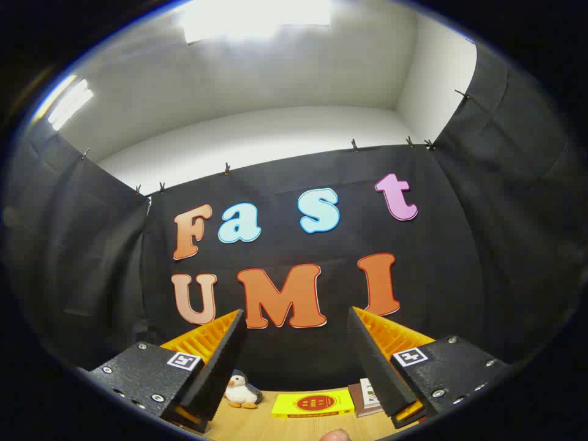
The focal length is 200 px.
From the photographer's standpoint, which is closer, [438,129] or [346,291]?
[346,291]

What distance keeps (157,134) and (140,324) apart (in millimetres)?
2395

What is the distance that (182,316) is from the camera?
79.5 centimetres

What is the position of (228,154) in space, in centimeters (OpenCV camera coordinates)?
(-57.7, -67.5, 161.5)

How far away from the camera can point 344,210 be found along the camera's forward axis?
941 mm

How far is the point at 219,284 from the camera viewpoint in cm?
84.9

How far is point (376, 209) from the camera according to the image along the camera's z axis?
0.919 metres

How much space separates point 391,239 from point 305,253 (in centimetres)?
39.6

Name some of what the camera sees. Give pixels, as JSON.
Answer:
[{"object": "small toy penguin", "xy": [241, 391]}, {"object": "wooden table", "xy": [264, 429]}, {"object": "yellow box", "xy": [313, 404]}]

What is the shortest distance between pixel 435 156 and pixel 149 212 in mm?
1990

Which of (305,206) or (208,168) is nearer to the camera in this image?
(305,206)

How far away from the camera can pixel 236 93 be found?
5.531 feet

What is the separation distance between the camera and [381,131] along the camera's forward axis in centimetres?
173.9

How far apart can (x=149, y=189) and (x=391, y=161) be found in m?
1.755

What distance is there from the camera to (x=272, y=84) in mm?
1669

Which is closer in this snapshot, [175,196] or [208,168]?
[175,196]

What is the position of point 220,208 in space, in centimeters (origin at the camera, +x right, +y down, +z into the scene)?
(-41.0, -7.9, 106.3)

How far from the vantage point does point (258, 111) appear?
197.2cm
